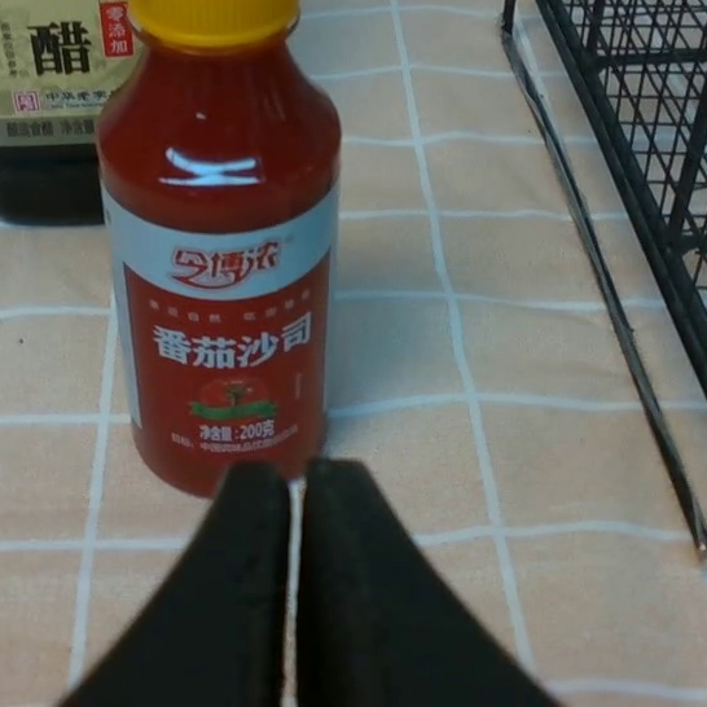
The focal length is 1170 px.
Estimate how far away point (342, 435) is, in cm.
29.5
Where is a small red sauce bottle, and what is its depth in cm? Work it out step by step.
Position in the image: (218, 122)
Edge pixels: (99, 146), (338, 119)
Apparent size = √((338 - 99)² + (146 - 119)²) = 241 px
Actual size ≈ 4.6 cm
Distance = focal length · actual size / apparent size = 1170 · 4.6 / 241 = 22.3 cm
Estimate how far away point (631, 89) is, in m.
0.394
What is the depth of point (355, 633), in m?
0.082
